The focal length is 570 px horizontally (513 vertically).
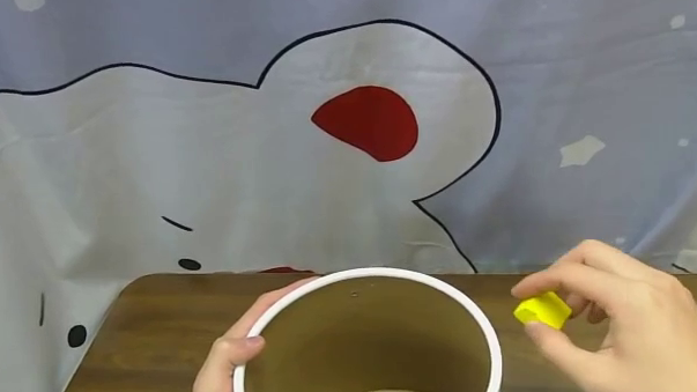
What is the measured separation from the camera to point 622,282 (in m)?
0.33

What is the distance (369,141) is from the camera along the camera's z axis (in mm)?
567

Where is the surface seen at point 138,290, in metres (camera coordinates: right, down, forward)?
(-0.289, 0.143, 0.760)

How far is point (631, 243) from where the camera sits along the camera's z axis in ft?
2.08

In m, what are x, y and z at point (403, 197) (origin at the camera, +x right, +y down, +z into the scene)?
(0.059, 0.003, 0.613)

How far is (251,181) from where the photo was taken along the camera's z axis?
633 millimetres

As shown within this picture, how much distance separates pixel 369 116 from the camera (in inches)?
21.52

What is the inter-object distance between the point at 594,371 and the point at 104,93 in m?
0.49

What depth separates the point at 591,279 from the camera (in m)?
0.34

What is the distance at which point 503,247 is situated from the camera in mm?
653

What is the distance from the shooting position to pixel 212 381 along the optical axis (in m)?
0.36

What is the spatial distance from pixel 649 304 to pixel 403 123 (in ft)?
0.96

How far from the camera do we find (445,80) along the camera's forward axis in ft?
1.65

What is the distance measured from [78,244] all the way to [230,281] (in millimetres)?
201

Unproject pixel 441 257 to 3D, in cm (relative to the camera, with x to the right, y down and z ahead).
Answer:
(11.0, 8.1, 67.2)

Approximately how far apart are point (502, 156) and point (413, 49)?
0.486 ft
